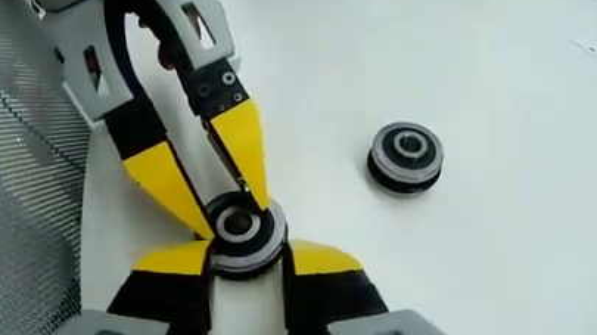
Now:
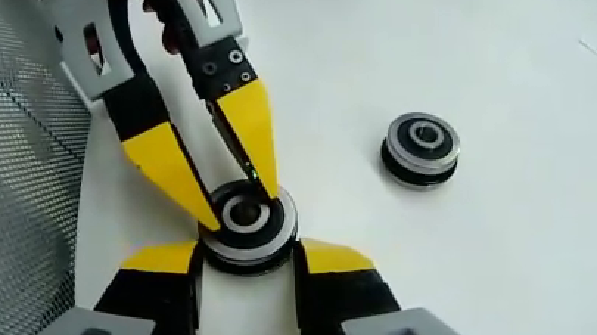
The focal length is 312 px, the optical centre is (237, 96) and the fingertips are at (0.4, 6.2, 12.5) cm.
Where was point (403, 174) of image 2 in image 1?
[387, 183]
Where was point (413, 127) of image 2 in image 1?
[398, 137]
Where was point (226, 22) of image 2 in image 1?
[219, 44]
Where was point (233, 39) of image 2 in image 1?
[226, 60]
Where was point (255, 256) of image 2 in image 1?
[247, 263]
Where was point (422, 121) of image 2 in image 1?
[407, 131]
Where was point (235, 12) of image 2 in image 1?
[227, 34]
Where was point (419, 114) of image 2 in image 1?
[404, 123]
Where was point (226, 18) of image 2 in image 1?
[219, 40]
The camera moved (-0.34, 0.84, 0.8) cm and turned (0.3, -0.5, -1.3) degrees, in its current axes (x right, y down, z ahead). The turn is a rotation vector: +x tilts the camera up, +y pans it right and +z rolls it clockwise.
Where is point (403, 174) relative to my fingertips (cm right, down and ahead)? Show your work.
In image 1: (387, 183)
Lens distortion: significant, but it mostly cancels in the depth
With the camera's turn undone = (387, 183) rotated by (-0.3, 0.5, 1.3) degrees = (389, 189)
Parallax in y = 189 − 174 = 15 px
Pixels from centre = 189 − 96 = 93 px
Depth = (focal length × move down − pixels from centre × move ahead) ÷ parallax = (312 × 0.84 − 93 × 0.8) ÷ 15 = (262.08 − 74.4) ÷ 15 = 187.68 ÷ 15 = 12.5 cm
Right of the camera ≈ 7.5 cm
Down from the camera ≈ 3.6 cm
From the fingertips = (right, down, depth) − fingertips = (7.5, 3.6, 12.5) − (0.4, 6.2, 12.5) = (7.1, -2.6, 0.0) cm
Is that point where the fingertips would close? no
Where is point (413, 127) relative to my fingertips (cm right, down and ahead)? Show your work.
In image 1: (398, 137)
Lens distortion: significant, but it mostly cancels in the depth
With the camera's turn undone = (398, 137) rotated by (-0.3, 0.5, 1.3) degrees = (401, 143)
Parallax in y = 143 − 127 = 16 px
Pixels from centre = 143 − 96 = 47 px
Depth = (focal length × move down − pixels from centre × move ahead) ÷ parallax = (312 × 0.84 − 47 × 0.8) ÷ 16 = (262.08 − 37.6) ÷ 16 = 224.48 ÷ 16 = 14.0 cm
Right of the camera ≈ 8.9 cm
Down from the camera ≈ 1.6 cm
From the fingertips = (right, down, depth) − fingertips = (8.9, 1.6, 14.0) − (0.4, 6.2, 12.5) = (8.5, -4.6, 1.5) cm
Is that point where the fingertips would close? no
